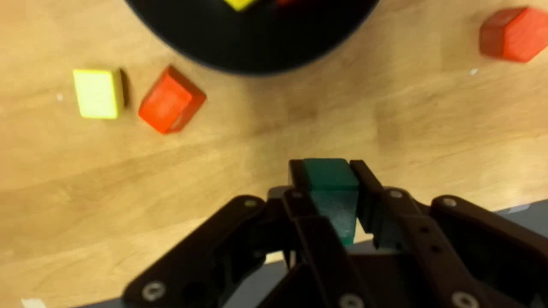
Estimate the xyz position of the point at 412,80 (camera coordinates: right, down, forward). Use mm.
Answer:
(116, -64, 267)

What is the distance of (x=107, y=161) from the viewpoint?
288 mm

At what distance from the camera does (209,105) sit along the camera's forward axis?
270 mm

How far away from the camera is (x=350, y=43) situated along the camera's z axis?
0.254 meters

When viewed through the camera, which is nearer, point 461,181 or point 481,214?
point 481,214

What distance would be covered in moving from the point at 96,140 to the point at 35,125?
0.052 m

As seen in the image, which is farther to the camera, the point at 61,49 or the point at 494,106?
the point at 494,106

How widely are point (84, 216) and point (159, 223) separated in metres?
0.072

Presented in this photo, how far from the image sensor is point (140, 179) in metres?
0.295

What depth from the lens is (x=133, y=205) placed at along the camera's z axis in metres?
0.306

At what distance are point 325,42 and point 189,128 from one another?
5.58 inches

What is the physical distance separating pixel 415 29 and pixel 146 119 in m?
0.223

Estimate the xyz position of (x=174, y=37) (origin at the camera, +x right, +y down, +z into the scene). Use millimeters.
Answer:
(-62, -73, 194)

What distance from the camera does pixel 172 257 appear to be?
0.090 meters

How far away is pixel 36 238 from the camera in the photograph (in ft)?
1.040

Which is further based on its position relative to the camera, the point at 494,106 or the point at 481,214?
the point at 494,106

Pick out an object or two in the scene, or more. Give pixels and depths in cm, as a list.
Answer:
- green cube (332, 188): 14.0 cm
- bowl (257, 55): 21.3 cm

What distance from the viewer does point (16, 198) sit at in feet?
0.983
